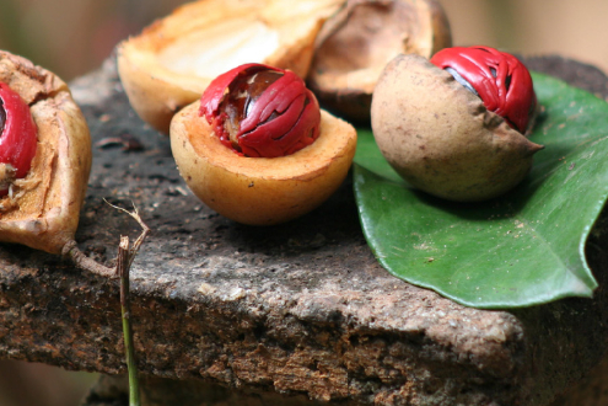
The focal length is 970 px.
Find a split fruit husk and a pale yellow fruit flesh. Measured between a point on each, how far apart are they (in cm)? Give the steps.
Split fruit husk: at (32, 193), depth ≈ 23.9 cm
Pale yellow fruit flesh: at (259, 174), depth ≈ 23.7 cm
Offset across the image ≈ 5.6 cm
Depth offset = 23.9 - 23.7 = 0.2 cm
Straight-line distance = sqrt(offset across the image^2 + depth offset^2) = sqrt(5.6^2 + 0.2^2) = 5.6 cm
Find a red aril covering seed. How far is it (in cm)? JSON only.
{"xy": [262, 111], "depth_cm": 24.4}
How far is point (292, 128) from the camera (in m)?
0.245
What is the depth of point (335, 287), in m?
0.228
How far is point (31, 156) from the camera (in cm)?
24.3
